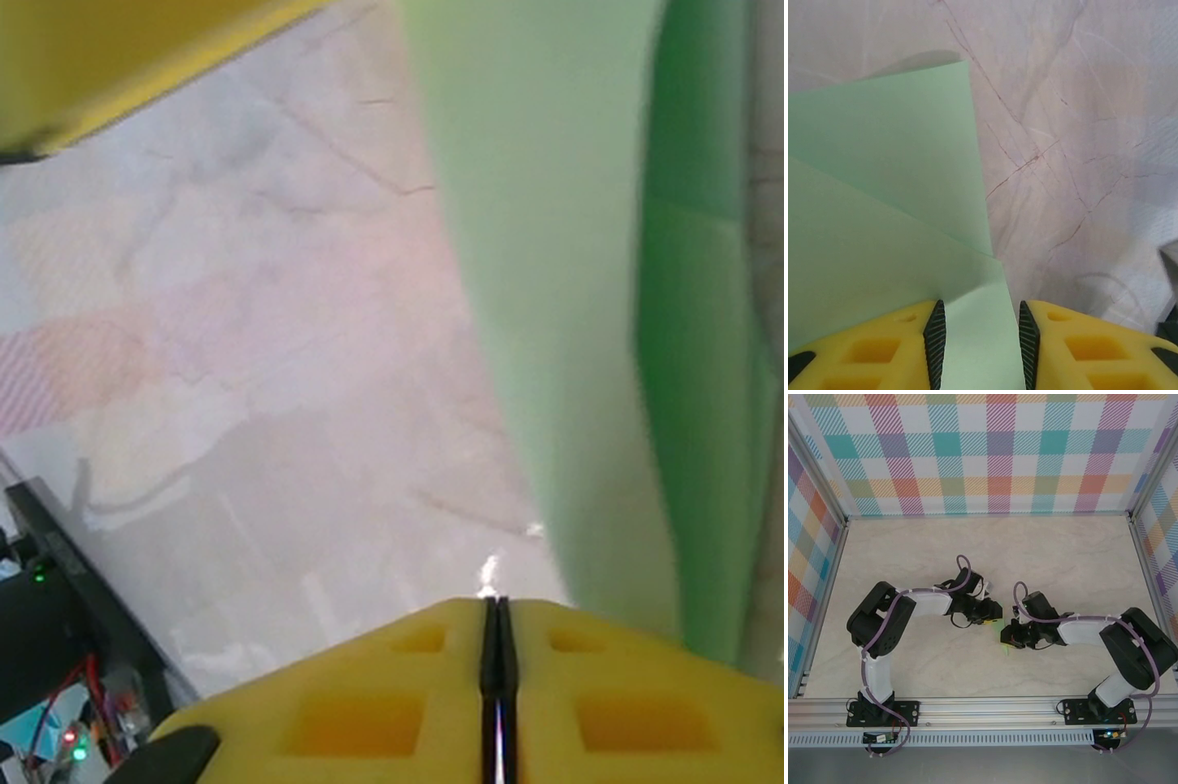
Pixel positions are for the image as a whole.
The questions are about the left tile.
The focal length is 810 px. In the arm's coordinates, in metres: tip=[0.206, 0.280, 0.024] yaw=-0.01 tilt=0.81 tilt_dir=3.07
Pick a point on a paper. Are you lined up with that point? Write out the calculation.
Paper: pixel (556, 250)
Spot straight below the gripper: (584, 576)
Error right in the picture: about -0.005 m
Error up in the picture: about 0.042 m
Picture right, in the arm's axes = (cos(yaw), sin(yaw)) = (cos(-0.01), sin(-0.01)) = (1.000, -0.010)
Picture up, in the arm's axes = (-sin(yaw), cos(yaw)) = (0.010, 1.000)
Move = error right * picture right + error up * picture up = -0.005 * (1.000, -0.010) + 0.042 * (0.010, 1.000) = (-0.005, 0.042) m
New position = tip + move = (0.206, 0.280) + (-0.005, 0.042) = (0.201, 0.322) m
Length of the move = sqrt((-0.005)^2 + 0.042^2) = 0.042 m
Lined up (within 0.02 m)? 0.042 >= 0.02, so no
